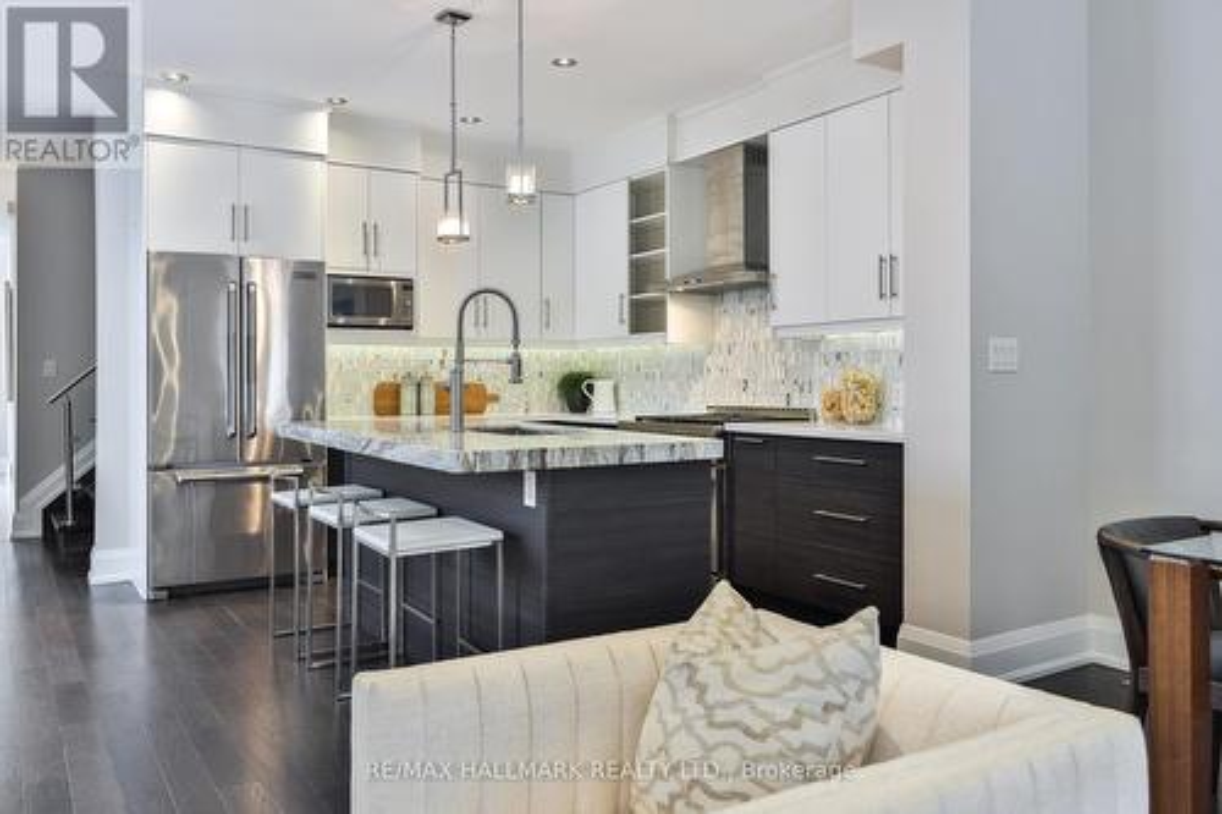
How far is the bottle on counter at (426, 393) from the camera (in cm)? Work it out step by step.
Edge pixels: (426, 374), (426, 415)
True span ≈ 26.1 cm
Apparent span = 415 − 374 = 41 px
Focal length ≈ 940 px
Depth = focal length × true span / apparent span = 940 × 26.1 / 41 = 598.4 cm
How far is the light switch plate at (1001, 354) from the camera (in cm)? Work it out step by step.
Edge pixels: (1003, 336), (1003, 373)
True span ≈ 13.9 cm
Apparent span = 373 − 336 = 37 px
Depth = focal length × true span / apparent span = 940 × 13.9 / 37 = 353.1 cm
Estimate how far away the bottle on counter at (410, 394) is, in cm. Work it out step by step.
Edge pixels: (410, 373), (410, 416)
True span ≈ 26.6 cm
Apparent span = 416 − 373 = 43 px
Depth = focal length × true span / apparent span = 940 × 26.6 / 43 = 581.5 cm
